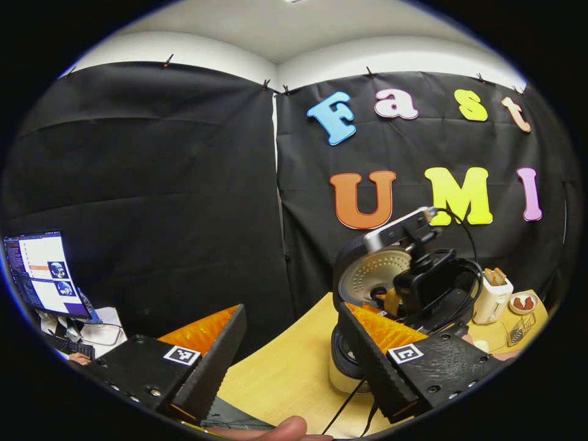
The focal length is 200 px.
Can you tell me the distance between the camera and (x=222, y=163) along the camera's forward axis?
79.0 centimetres

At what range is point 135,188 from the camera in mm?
521

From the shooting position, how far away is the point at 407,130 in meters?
0.71

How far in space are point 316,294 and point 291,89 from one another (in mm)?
1474

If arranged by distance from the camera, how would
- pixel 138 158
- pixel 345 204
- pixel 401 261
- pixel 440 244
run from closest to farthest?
pixel 401 261
pixel 138 158
pixel 440 244
pixel 345 204

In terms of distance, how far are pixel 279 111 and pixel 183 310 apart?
1.28 m

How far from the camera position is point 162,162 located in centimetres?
59.4

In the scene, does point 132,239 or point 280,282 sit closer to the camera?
point 132,239

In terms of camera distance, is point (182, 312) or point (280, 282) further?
point (280, 282)

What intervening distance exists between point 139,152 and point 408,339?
2.805 ft

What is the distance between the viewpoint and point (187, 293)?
25.76 inches

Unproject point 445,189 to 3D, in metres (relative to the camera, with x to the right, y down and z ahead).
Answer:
(0.647, -0.151, 0.644)

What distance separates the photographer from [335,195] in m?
0.91

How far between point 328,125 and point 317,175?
1.040ft

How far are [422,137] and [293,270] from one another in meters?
1.03

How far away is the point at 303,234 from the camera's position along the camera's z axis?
1.01m

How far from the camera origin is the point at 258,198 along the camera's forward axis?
3.053ft

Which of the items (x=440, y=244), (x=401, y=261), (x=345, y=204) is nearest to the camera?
(x=401, y=261)

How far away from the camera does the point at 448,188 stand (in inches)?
25.04

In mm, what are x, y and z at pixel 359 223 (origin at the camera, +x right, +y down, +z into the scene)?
(299, 15, 862)

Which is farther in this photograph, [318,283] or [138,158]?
[318,283]

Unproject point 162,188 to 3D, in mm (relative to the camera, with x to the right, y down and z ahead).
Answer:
(-493, -136, 602)

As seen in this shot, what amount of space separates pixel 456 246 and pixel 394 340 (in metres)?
0.83
